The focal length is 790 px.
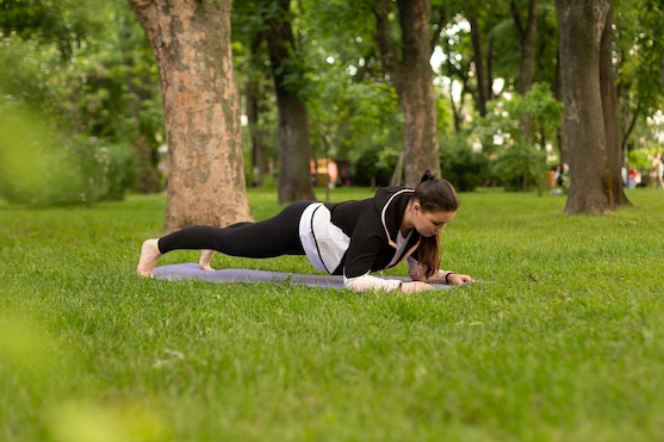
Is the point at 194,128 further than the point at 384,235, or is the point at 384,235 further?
the point at 194,128

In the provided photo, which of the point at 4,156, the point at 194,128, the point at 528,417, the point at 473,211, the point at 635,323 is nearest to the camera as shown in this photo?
the point at 4,156

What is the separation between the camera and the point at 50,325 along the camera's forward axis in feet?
14.7

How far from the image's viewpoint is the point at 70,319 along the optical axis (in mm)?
4766

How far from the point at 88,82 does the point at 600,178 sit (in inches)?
1099

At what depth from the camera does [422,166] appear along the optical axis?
55.1 ft

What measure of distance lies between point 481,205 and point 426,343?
16940 millimetres

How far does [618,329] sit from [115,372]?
7.82 ft

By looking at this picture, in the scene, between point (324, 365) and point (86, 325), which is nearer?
point (324, 365)

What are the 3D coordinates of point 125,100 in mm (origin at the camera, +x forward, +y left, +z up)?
(37993, 9912, 5787)

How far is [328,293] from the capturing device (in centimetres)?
574

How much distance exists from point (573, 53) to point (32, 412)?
41.5 feet

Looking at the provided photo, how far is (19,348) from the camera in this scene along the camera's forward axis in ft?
5.44

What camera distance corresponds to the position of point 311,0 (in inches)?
778

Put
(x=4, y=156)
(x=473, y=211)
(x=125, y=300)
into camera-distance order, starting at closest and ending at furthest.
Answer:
(x=4, y=156) → (x=125, y=300) → (x=473, y=211)

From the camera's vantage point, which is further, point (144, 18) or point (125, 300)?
point (144, 18)

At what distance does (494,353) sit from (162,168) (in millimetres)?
46616

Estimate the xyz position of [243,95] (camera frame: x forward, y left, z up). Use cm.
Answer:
(4593, 511, 726)

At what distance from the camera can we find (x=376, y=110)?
21.0 metres

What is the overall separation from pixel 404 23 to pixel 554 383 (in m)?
14.6

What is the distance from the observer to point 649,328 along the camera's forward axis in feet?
12.8

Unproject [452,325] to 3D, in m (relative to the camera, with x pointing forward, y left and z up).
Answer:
(4.32, -0.65, -0.57)

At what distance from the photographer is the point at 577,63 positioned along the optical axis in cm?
1374
